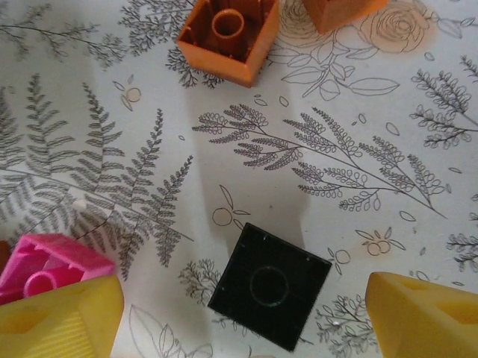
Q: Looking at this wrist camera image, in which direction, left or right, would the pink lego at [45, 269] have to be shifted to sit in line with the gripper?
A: right
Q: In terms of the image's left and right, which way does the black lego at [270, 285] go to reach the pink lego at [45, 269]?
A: left
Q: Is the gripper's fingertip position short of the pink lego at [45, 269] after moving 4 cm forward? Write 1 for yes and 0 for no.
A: 0
